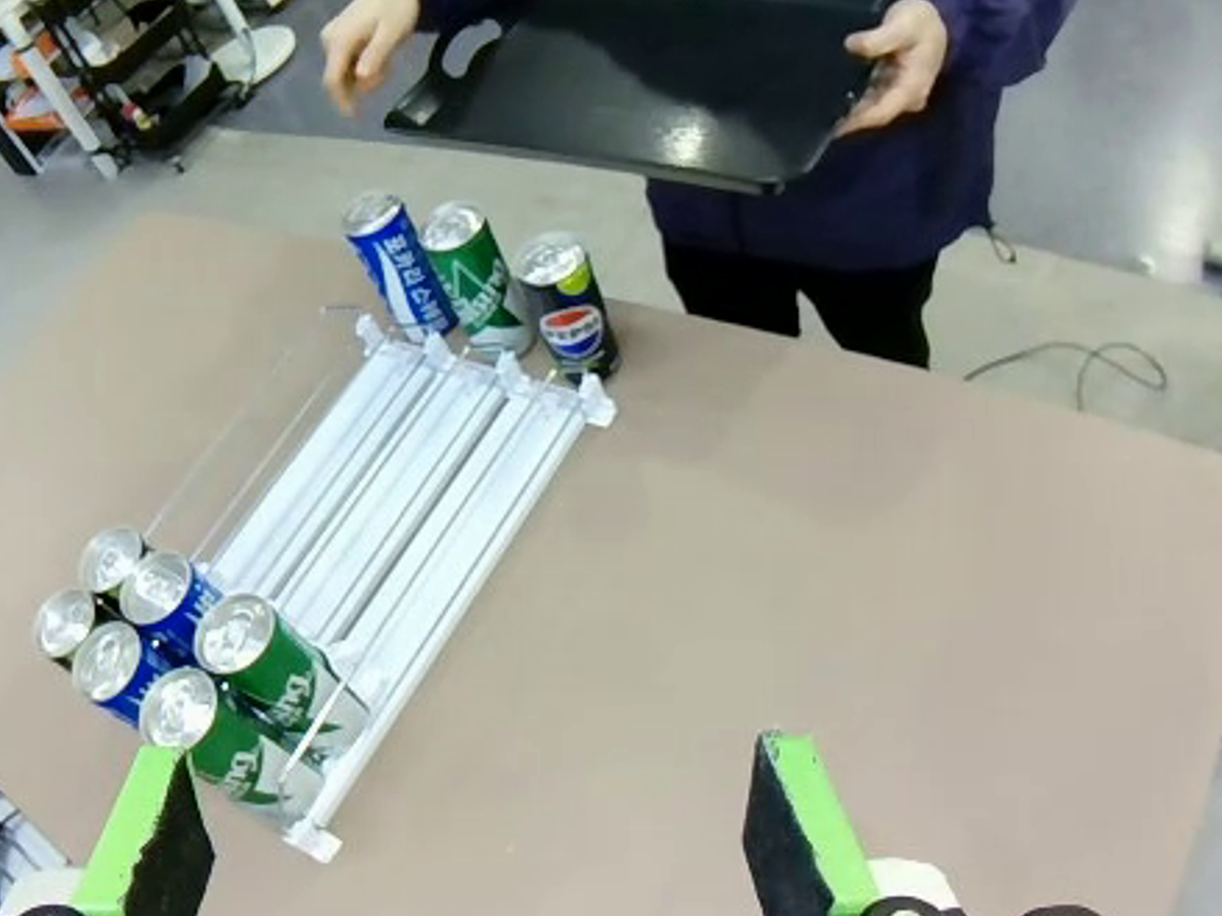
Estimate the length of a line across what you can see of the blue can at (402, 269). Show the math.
Physical span ≈ 12.8 cm
Endpoints: (362, 199), (438, 332)
Apparent span = sqrt((438 - 362)^2 + (332 - 199)^2) = 153 px
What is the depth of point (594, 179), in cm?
227.5
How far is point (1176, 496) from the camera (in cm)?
54.9
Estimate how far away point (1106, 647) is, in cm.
51.6
